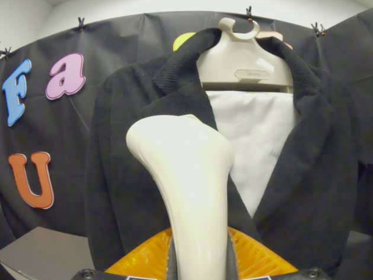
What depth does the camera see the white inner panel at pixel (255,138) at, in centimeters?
About 21.0 centimeters.
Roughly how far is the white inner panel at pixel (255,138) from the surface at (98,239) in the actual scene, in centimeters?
roughly 24.2 centimeters
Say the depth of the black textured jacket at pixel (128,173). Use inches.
Around 7.6 inches.
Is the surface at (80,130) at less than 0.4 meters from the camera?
No.
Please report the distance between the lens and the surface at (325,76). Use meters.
Depth: 0.232 meters.
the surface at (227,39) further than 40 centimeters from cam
No.
